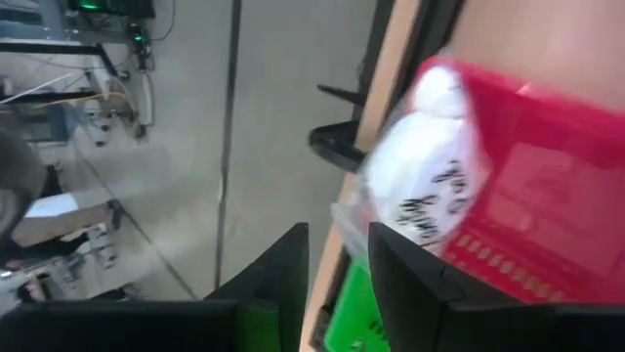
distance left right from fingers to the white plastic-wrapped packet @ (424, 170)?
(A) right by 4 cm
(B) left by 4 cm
A
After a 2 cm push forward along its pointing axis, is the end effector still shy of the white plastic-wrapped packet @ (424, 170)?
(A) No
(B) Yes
B
